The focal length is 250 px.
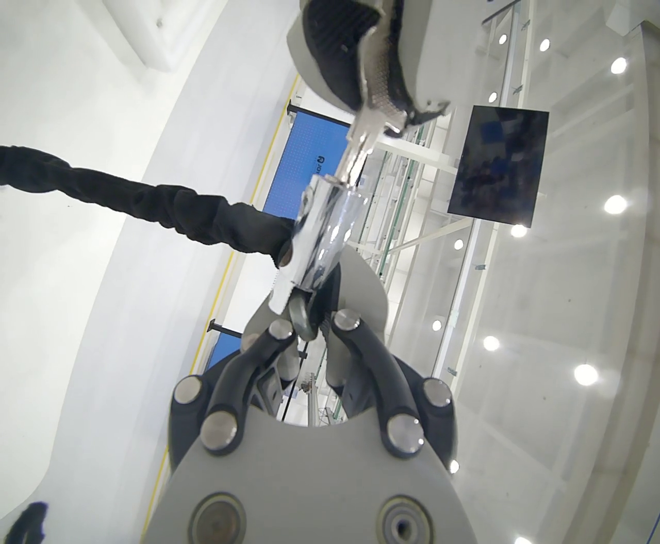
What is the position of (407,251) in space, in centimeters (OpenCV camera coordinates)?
(156.2, -25.1, 498.9)

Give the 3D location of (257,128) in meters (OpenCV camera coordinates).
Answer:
(-0.655, -1.228, 2.216)

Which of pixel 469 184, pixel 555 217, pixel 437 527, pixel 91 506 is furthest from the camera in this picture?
pixel 555 217

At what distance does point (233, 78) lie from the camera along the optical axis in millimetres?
1613

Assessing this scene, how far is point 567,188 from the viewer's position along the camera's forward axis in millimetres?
3392

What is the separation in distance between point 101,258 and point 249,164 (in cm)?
218.8

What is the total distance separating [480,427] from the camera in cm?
343.5

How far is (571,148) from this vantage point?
3392 millimetres

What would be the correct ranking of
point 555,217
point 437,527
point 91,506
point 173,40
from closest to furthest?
point 437,527
point 173,40
point 91,506
point 555,217

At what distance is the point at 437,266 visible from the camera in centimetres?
439.1

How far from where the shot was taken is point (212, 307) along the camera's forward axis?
102.40 inches

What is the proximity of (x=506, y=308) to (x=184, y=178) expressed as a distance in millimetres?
4207

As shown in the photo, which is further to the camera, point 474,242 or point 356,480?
point 474,242

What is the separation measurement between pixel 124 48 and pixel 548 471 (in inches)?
201.04

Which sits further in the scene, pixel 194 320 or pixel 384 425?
pixel 194 320

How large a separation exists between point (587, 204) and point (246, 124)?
439.8cm

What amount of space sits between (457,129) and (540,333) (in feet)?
10.552

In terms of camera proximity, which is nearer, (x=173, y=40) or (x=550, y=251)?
(x=173, y=40)

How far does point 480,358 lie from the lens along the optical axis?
3589 mm

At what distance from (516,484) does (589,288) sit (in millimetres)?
2794

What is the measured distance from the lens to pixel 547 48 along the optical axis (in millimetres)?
3503

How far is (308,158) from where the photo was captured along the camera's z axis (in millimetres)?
2816

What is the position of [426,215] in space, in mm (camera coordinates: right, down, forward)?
(1825, -905, 4668)
